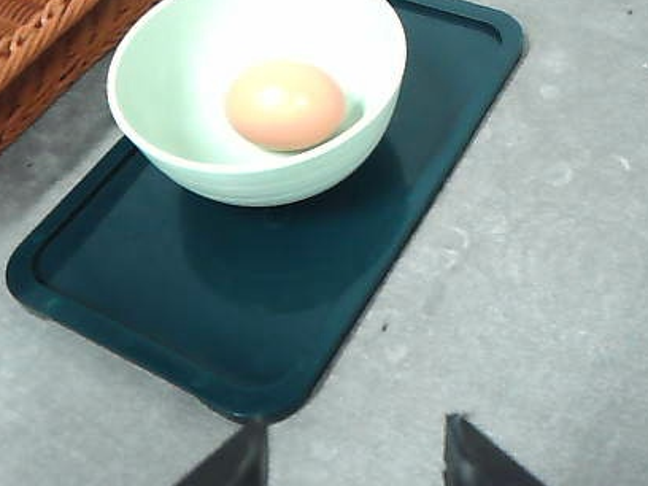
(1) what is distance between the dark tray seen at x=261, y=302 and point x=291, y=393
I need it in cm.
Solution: 4.8
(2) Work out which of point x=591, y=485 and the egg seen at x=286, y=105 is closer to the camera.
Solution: point x=591, y=485
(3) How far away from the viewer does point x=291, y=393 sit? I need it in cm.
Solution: 28.9
